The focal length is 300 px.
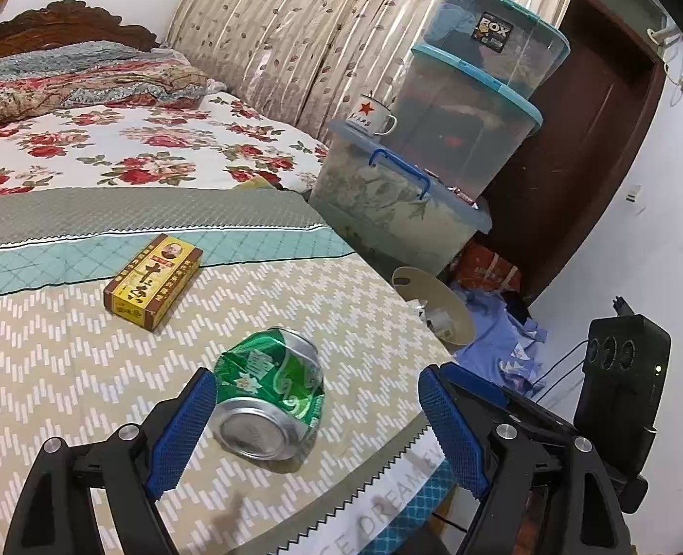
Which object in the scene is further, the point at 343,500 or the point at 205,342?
the point at 205,342

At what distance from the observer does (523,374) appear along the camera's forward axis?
785 mm

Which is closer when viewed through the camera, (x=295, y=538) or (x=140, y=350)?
(x=295, y=538)

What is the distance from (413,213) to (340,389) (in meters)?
0.501

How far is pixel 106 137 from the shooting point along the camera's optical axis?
2.099 ft

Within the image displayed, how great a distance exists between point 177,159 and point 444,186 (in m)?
0.700

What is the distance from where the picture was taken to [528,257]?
1350mm

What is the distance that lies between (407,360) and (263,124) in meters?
1.390

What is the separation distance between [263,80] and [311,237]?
140.8cm

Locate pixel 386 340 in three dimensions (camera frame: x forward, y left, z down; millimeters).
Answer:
(399, -61, 85)

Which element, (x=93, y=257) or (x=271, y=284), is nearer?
(x=93, y=257)

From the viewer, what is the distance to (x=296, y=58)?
1.246 m

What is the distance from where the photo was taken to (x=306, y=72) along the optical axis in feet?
4.141

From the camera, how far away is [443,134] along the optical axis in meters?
0.646

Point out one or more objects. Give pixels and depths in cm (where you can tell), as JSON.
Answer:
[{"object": "star-marked mug", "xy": [373, 115], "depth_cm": 64.9}, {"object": "tan waste bin", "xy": [434, 304], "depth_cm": 66.8}, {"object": "yellow-and-brown carton", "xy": [153, 282], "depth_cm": 24.4}, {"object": "crushed green can", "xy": [270, 394]}]

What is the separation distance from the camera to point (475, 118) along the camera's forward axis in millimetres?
590

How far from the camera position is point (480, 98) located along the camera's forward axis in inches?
21.99

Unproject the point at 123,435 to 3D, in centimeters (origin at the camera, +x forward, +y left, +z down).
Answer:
(6.0, 6.3, 4.5)
